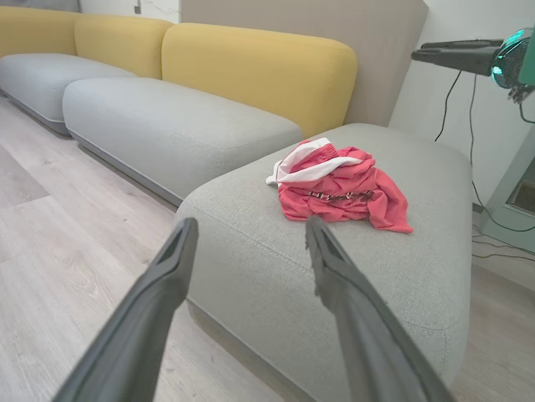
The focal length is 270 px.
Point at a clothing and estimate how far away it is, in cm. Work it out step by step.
Position in the image: (345, 190)
Edge pixels: (272, 175), (398, 189)
Span in pixels = √((398 - 272)² + (189 - 175)²) = 127 px
Physical span ≈ 22.7 cm
Depth = focal length · physical span / span in pixels = 270 · 22.7 / 127 = 48.3 cm
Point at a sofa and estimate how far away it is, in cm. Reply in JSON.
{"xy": [261, 72], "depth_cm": 132.5}
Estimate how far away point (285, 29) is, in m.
1.489
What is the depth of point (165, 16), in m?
2.025
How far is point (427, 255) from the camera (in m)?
0.459
